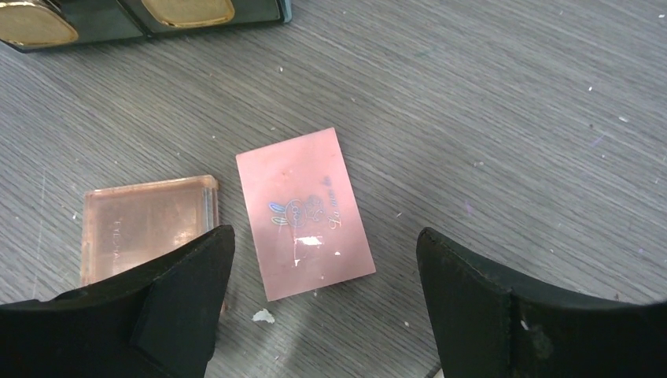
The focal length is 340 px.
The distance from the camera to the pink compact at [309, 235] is 16 centimeters.
